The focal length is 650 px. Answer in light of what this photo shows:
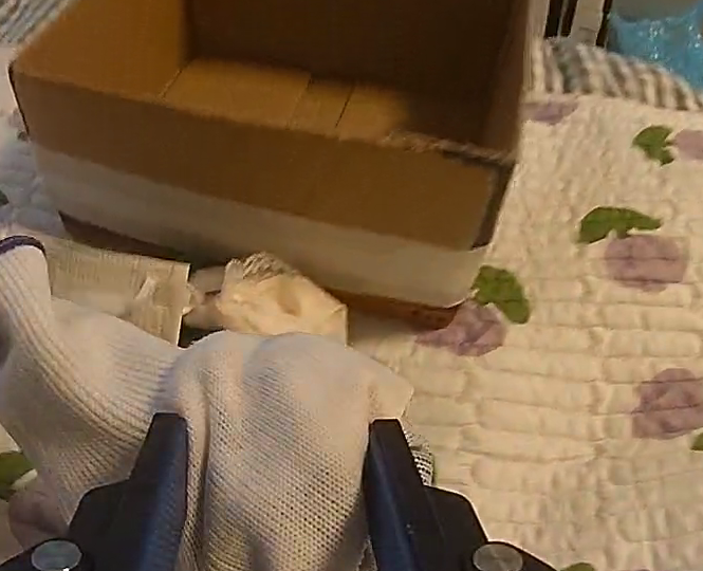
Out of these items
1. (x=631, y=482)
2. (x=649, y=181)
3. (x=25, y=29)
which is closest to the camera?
(x=631, y=482)

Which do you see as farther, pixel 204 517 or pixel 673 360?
pixel 673 360

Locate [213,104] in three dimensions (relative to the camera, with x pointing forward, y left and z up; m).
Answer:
(0.397, 0.087, 0.115)

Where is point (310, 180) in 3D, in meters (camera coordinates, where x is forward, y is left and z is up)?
(0.248, 0.016, 0.040)

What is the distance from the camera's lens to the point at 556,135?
1.349ft

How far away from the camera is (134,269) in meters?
0.23

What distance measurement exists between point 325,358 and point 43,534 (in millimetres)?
164

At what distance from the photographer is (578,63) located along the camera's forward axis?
47.5cm

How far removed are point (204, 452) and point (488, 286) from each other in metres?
0.24

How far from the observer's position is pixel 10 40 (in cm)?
47.1

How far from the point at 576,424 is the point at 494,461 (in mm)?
45

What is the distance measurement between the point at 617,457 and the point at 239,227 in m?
0.20

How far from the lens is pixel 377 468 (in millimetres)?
101

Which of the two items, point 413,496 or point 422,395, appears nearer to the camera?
point 413,496

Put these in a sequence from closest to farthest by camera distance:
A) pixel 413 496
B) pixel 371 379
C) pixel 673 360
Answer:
pixel 413 496 < pixel 371 379 < pixel 673 360

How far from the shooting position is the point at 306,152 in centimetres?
23.8

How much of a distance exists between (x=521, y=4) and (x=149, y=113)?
210mm

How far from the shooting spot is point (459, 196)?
242 millimetres

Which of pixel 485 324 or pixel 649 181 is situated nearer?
pixel 485 324

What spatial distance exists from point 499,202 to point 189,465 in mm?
174

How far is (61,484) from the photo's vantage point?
0.13 m

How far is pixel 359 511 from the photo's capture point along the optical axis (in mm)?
104

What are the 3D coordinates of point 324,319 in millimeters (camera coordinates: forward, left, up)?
(269, 11, -14)
